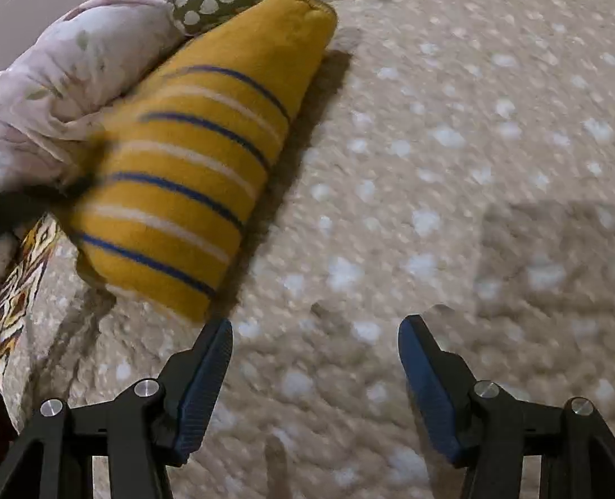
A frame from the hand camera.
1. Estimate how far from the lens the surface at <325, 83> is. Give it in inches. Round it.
The surface at <325, 83> sits about 10 inches away.
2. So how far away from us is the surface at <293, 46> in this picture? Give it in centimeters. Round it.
Depth: 22 centimeters.
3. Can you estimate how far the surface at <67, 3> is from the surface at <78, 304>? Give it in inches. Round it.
Around 65 inches, point to point.
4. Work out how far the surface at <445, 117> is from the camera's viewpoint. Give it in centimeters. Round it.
Close to 19 centimeters.
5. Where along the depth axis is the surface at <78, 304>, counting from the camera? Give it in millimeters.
About 267 millimeters.
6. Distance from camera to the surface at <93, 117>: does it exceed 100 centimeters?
no
